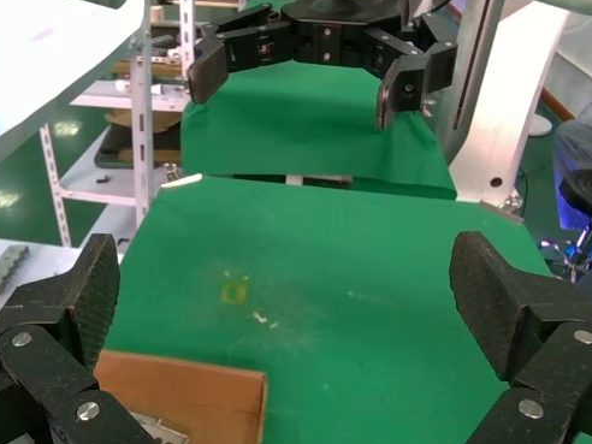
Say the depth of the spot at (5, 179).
Roughly 88.8 inches.
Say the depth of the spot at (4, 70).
Roughly 19.1 inches.
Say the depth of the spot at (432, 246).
Roughly 31.4 inches.
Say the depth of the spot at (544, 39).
Roughly 68.2 inches.
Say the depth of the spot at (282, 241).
Roughly 30.3 inches.
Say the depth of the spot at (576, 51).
Roughly 135.6 inches.
